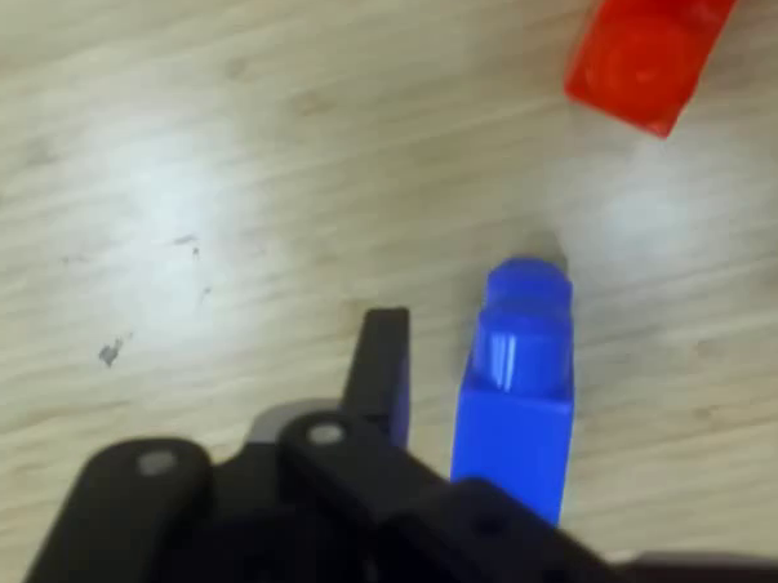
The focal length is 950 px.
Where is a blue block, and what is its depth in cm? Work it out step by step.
Pixel: (515, 441)
Edge pixels: (462, 380), (574, 394)
Apparent size = √((574 − 462)² + (394 − 380)²) = 113 px
Physical size ≈ 2.9 cm
Depth = focal length × physical size ÷ apparent size = 950 × 2.9 ÷ 113 = 24.4 cm
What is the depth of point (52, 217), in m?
0.314
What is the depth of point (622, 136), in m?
0.292
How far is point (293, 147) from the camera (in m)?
0.300
